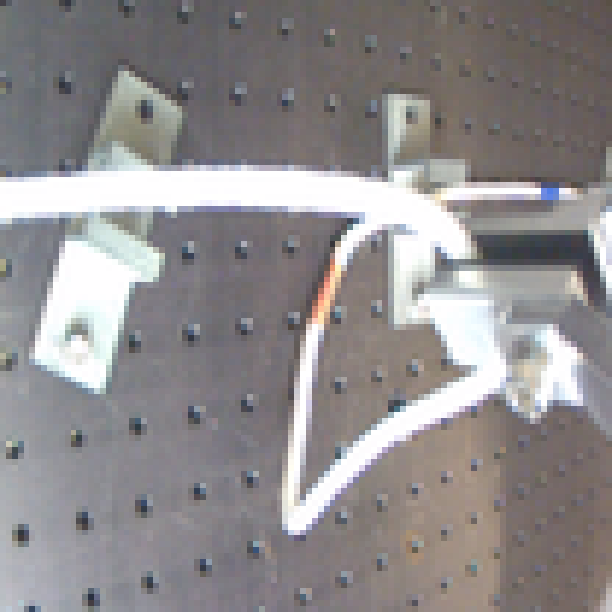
Report the depth value at point 367,538. (Unit: cm) Roughly is fine. Just the number.
Answer:
30
Which one is less deep in the scene, point 208,267 or point 2,279?
Answer:
point 2,279
Is point 102,450 farther from the camera than point 503,61, or is it the other way around?
Answer:
point 503,61
How far away from the viewer does point 132,291 sit (cm)? Roughly is fine. Just the number.
Answer:
23
For this image, determine the depth of point 361,273. (Unit: cm) Roughly is fine. Just the number.
Answer:
30
